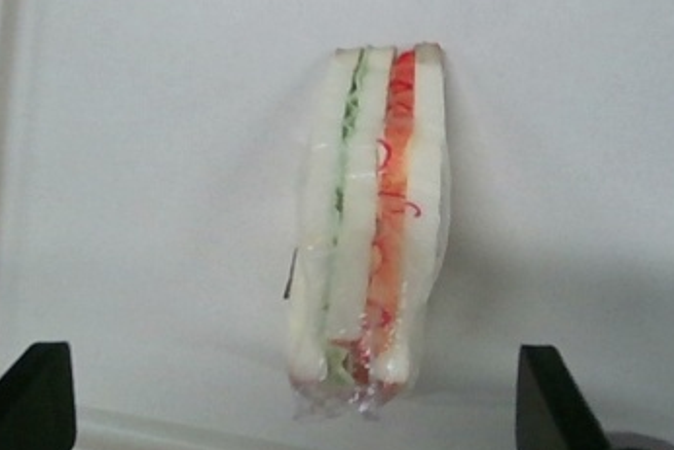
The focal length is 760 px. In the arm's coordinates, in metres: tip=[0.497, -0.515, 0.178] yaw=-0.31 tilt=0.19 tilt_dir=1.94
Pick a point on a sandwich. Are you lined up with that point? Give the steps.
Sandwich: pixel (367, 215)
Spot straight below the gripper: (352, 265)
Gap right in the image ≈ 0.004 m
Gap up in the image ≈ 0.015 m
Image right, in the arm's axes = (cos(yaw), sin(yaw)) = (cos(-0.31), sin(-0.31)) = (0.952, -0.305)
Image up, in the arm's axes = (-sin(yaw), cos(yaw)) = (0.305, 0.952)
Move = gap right · image right + gap up · image up = 0.004 · (0.952, -0.305) + 0.015 · (0.305, 0.952) = (0.008, 0.013) m
New position = tip + move = (0.497, -0.515) + (0.008, 0.013) = (0.505, -0.502) m
Distance to move = √(0.008² + 0.013²) = 0.015 m
Lined up (within 0.02 m)? 0.015 < 0.02, so yes
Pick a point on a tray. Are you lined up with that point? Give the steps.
Tray: pixel (645, 145)
Spot straight below the gripper: (352, 265)
Gap right in the image ≈ 0.116 m
Gap up in the image ≈ 0.034 m
Image right, in the arm's axes = (cos(yaw), sin(yaw)) = (cos(-0.31), sin(-0.31)) = (0.952, -0.305)
Image up, in the arm's axes = (-sin(yaw), cos(yaw)) = (0.305, 0.952)
Move = gap right · image right + gap up · image up = 0.116 · (0.952, -0.305) + 0.034 · (0.305, 0.952) = (0.121, -0.003) m
New position = tip + move = (0.497, -0.515) + (0.121, -0.003) = (0.618, -0.518) m
Distance to move = √(0.121² + (-0.003)²) = 0.121 m
Lined up (within 0.02 m)? 0.121 ≥ 0.02, so no
